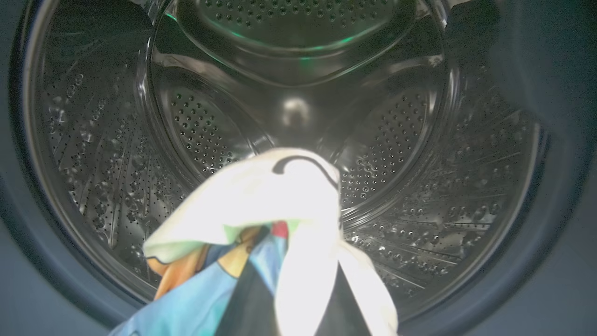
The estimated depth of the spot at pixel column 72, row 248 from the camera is 159 millimeters.
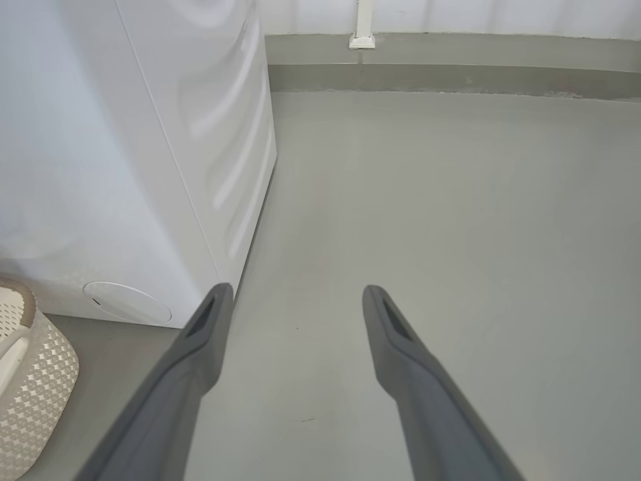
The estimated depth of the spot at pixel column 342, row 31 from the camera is 862 millimeters.
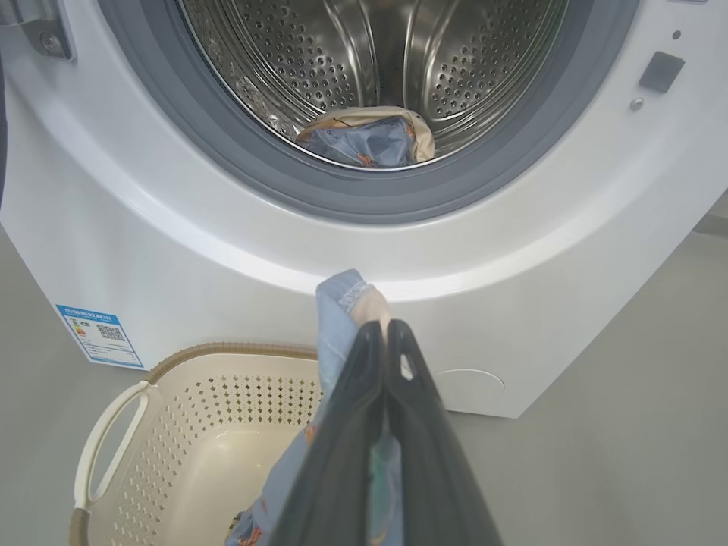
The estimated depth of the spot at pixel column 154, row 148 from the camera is 288 millimeters.
